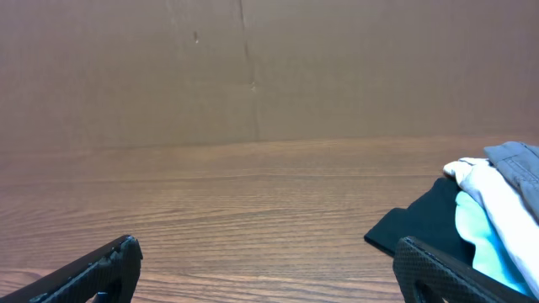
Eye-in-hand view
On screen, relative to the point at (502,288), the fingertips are higher.
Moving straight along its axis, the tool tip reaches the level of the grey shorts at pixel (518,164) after 216 millimeters.
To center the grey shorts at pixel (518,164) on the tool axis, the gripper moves 296 millimeters right and 77 millimeters down.
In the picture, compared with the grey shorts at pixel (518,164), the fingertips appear lower.
